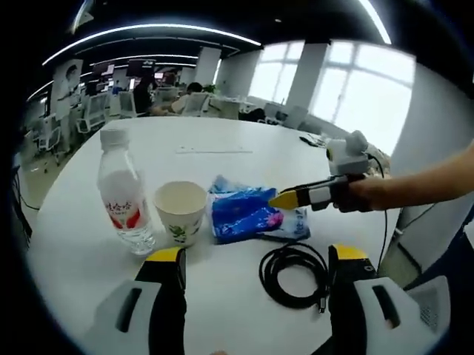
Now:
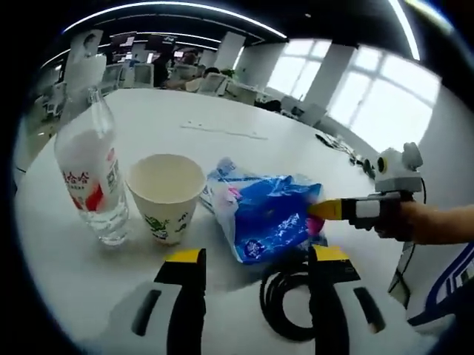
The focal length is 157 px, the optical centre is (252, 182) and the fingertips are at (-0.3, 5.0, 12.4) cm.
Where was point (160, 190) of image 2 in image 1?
[175, 207]
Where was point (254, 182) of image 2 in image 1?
[239, 191]
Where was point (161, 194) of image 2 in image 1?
[179, 208]
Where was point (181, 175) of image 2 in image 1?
[190, 194]
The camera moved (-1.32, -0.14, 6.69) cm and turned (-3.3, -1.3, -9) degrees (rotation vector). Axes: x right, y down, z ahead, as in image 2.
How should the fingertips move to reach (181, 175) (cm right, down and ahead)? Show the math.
Match in image 1: (190, 194)
Lens distortion: small
With the camera's turn undone = (190, 194) rotated by (3.3, 1.3, 9) degrees = (194, 175)
Disparity in x = 194 - 181 = 13 px
Pixels from centre = 194 - 252 = -58 px
Depth = (focal length * move right - pixels from centre * move ahead) / disparity = (157 * (-1.32) - (-58) * 6.69) / 13 = (-207.24 - (-388.02)) / 13 = 180.78 / 13 = 13.9 cm
Right of the camera ≈ -6.7 cm
Down from the camera ≈ -0.7 cm
From the fingertips = (right, down, depth) - fingertips = (-6.7, -0.7, 13.9) - (-0.3, 5.0, 12.4) = (-6.4, -5.7, 1.5) cm
Is that point where the fingertips would close? no
